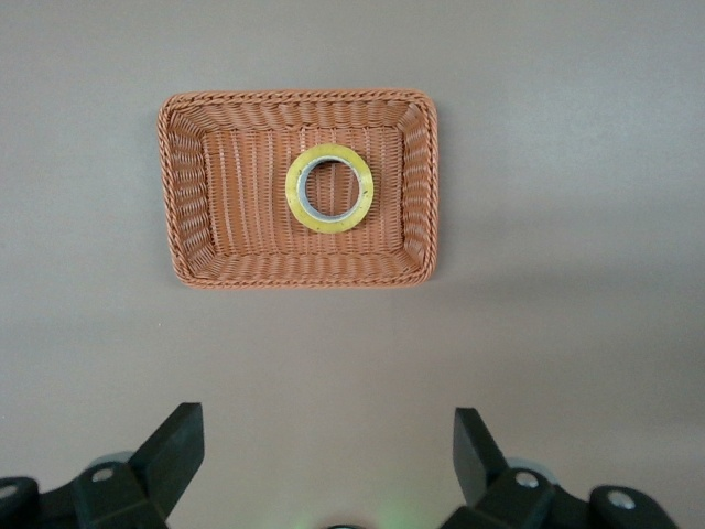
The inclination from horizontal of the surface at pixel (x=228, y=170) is 1 deg.
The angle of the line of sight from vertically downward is 10 deg.
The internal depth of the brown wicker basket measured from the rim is 6.0 cm.
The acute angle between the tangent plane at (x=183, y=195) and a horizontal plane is 69 deg.
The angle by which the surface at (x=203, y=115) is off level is 64 deg.
